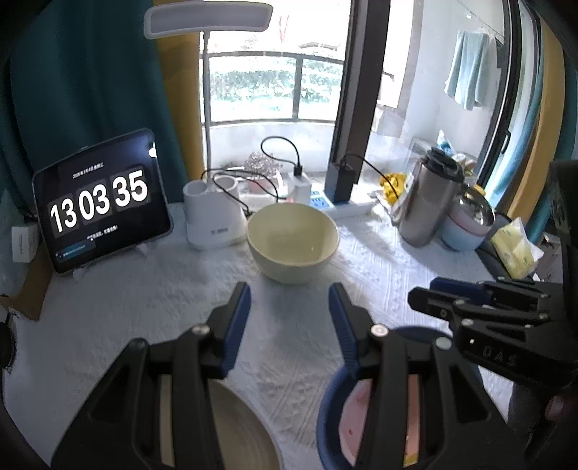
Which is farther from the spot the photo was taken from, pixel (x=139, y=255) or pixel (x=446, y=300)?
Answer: That would be pixel (x=139, y=255).
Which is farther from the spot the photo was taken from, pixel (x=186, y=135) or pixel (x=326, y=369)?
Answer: That would be pixel (x=186, y=135).
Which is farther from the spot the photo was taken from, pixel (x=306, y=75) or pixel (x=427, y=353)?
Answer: That would be pixel (x=306, y=75).
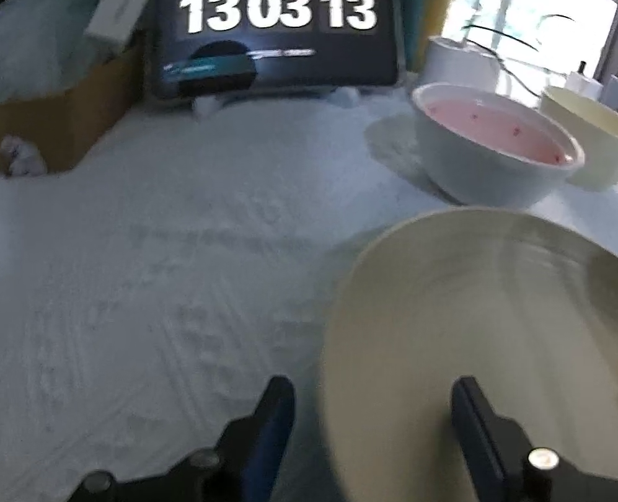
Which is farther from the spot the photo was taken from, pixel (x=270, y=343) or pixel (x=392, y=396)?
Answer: That would be pixel (x=270, y=343).
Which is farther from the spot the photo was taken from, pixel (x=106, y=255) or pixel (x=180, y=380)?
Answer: That would be pixel (x=106, y=255).
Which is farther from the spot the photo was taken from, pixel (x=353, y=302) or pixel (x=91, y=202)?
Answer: That would be pixel (x=91, y=202).
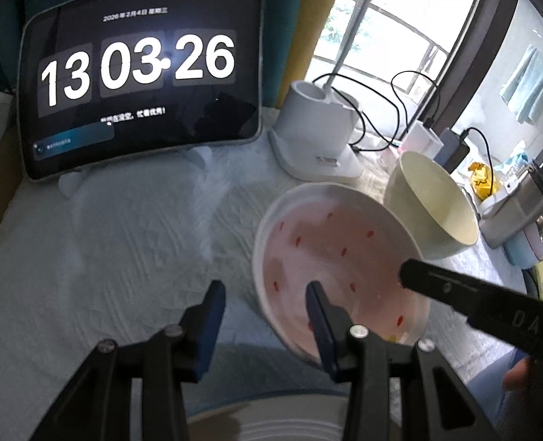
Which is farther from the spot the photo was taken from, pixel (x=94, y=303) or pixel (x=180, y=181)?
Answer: That would be pixel (x=180, y=181).
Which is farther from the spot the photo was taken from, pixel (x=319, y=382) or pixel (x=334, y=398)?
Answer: That would be pixel (x=319, y=382).
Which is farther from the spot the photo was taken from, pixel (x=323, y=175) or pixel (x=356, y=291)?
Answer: That would be pixel (x=323, y=175).
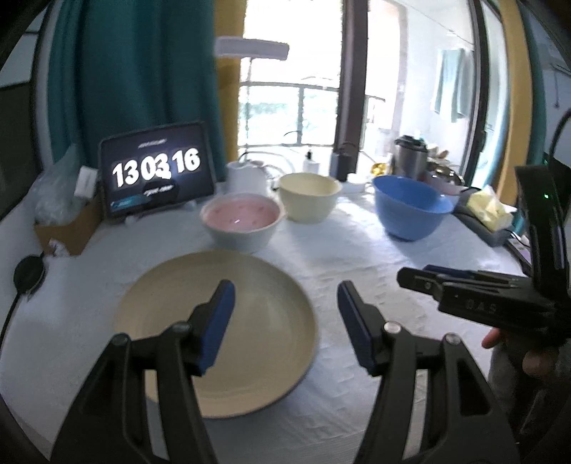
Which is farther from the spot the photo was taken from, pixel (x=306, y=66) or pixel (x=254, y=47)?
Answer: That would be pixel (x=306, y=66).
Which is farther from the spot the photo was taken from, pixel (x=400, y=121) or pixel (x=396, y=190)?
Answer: That would be pixel (x=400, y=121).
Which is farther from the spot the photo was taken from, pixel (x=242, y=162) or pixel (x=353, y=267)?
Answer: That would be pixel (x=242, y=162).
